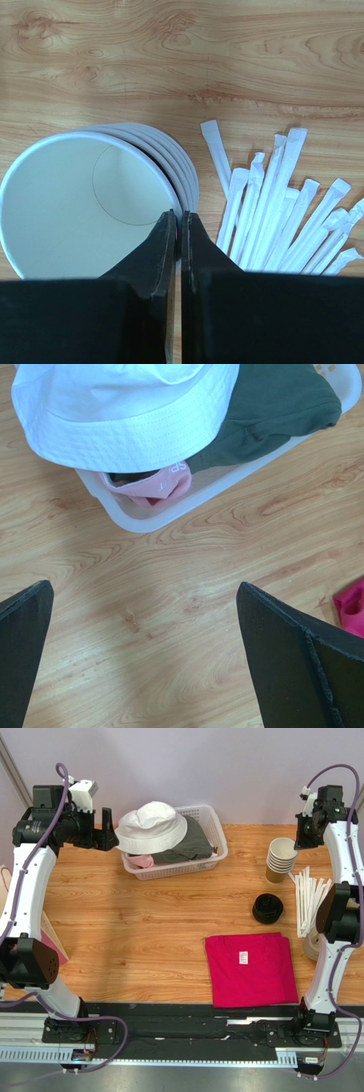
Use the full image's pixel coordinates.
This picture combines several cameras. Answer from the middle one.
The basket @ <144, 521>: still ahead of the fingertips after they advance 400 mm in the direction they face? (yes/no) no
